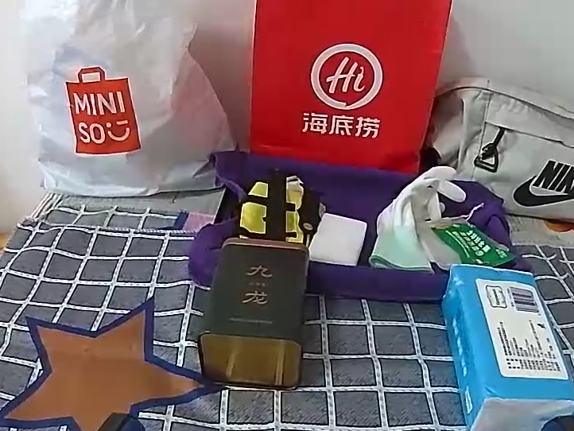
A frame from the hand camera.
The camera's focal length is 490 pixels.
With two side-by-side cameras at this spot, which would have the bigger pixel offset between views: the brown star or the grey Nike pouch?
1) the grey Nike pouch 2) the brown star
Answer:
2) the brown star
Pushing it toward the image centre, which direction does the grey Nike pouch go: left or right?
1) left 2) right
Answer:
1) left
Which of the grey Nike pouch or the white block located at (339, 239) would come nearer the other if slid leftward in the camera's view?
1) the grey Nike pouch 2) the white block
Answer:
1) the grey Nike pouch
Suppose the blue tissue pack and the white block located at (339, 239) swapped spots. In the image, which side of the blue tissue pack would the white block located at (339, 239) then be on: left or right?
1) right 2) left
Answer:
1) right
